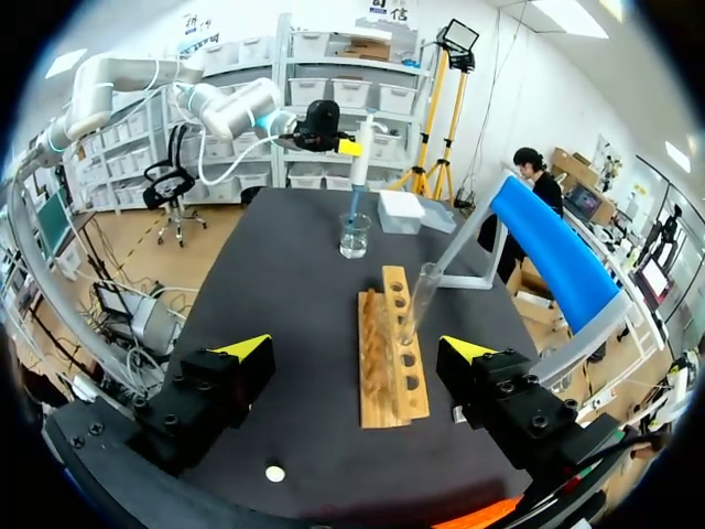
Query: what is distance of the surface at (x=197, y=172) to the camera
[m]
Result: 1.959 m
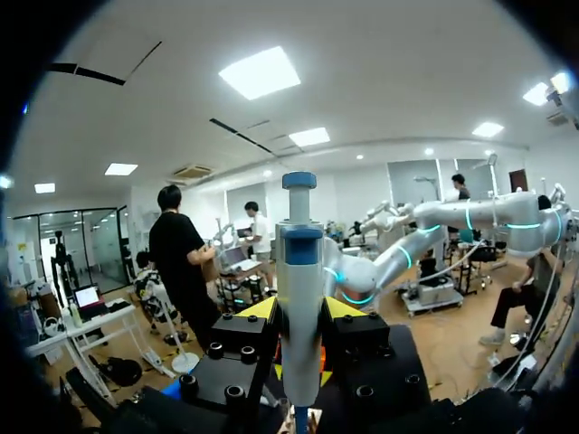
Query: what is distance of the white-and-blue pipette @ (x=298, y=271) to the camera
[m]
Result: 0.094 m
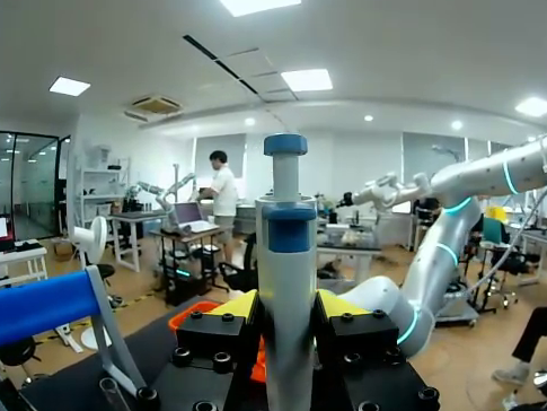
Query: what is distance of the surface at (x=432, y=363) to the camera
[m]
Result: 1.119 m
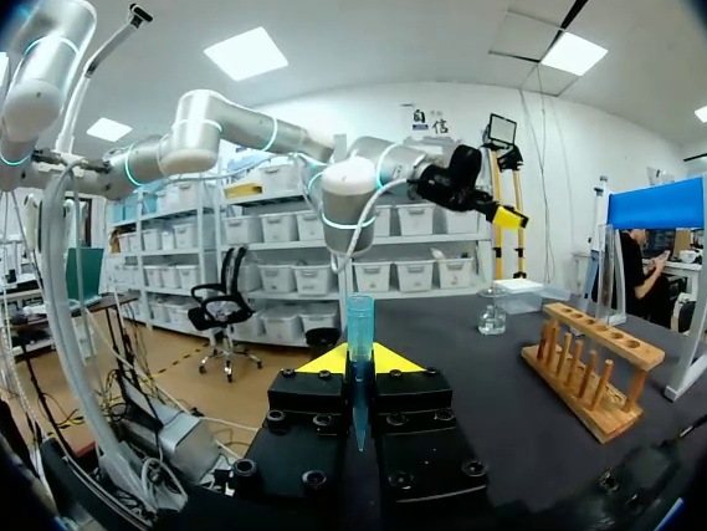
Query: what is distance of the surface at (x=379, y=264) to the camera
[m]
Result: 1.958 m
